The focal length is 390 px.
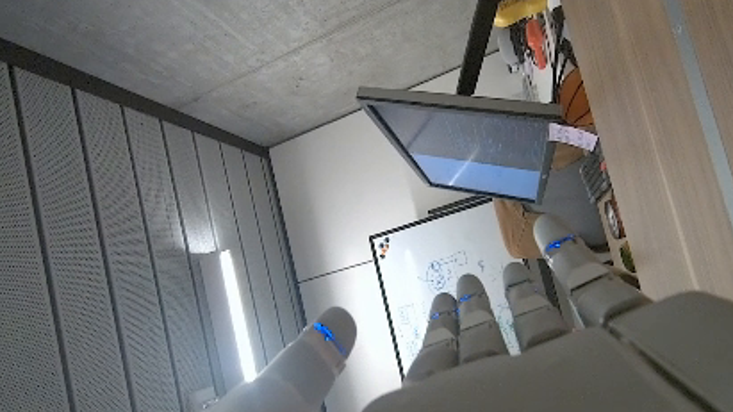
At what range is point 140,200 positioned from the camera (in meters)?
1.746

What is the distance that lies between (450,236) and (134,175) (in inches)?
58.02

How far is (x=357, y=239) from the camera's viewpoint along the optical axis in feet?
8.211

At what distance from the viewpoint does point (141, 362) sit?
150.9cm

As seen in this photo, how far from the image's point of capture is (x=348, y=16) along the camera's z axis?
177.1 cm

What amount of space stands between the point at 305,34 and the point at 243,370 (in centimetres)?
140.0

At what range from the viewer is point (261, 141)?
106.81 inches

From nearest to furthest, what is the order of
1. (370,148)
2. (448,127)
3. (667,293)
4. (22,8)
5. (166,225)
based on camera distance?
(667,293)
(448,127)
(22,8)
(166,225)
(370,148)

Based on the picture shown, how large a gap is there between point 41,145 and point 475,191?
1477 millimetres

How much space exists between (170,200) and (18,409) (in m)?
0.948

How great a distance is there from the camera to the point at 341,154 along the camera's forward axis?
261.9 cm

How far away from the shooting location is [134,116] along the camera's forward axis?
1.856m

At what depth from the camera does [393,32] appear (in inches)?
76.93

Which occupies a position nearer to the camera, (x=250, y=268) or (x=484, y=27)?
(x=484, y=27)

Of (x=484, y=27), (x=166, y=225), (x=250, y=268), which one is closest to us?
(x=484, y=27)

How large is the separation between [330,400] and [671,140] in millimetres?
2446

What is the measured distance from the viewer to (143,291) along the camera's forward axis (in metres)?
1.619

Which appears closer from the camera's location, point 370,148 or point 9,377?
point 9,377

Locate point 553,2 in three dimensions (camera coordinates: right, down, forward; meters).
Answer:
(0.514, -0.502, 1.121)

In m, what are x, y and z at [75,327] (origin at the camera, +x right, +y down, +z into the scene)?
(-0.971, 0.381, 1.346)

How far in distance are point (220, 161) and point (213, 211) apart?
311 millimetres

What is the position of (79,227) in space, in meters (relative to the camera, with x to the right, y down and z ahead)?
(-1.022, 0.080, 1.475)

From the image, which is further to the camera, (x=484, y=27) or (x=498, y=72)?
(x=498, y=72)
